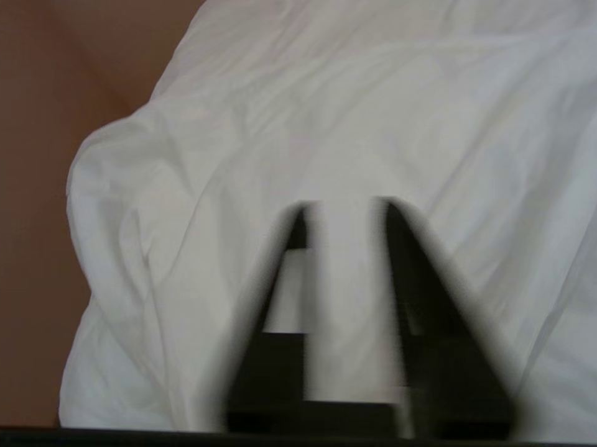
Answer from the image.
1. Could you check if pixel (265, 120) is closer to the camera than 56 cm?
Yep
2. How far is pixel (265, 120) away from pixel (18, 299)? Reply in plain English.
Approximately 131.6 cm.
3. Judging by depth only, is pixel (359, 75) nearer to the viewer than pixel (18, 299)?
Yep
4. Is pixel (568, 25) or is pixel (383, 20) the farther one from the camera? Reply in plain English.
Pixel (383, 20) is deeper.
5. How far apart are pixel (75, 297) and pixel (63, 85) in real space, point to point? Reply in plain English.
Roughly 116.2 cm.
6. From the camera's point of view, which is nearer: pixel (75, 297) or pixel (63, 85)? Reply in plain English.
Pixel (75, 297) is in front.
